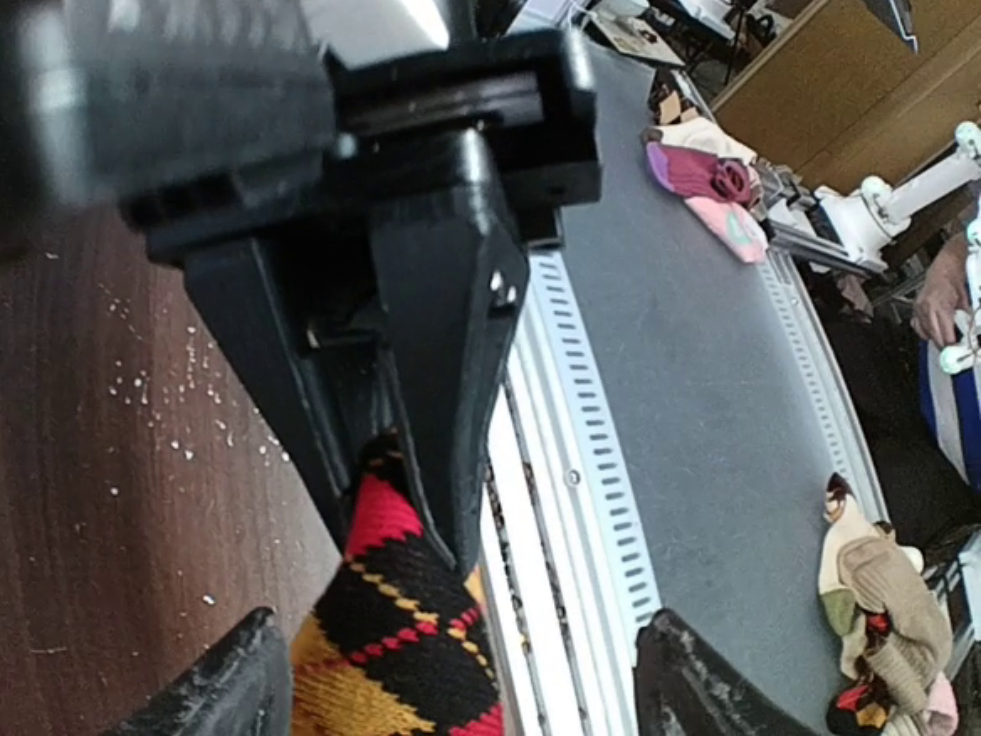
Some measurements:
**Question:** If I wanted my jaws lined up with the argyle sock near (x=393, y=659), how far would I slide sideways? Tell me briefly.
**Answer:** It comes to 1.2 centimetres left.

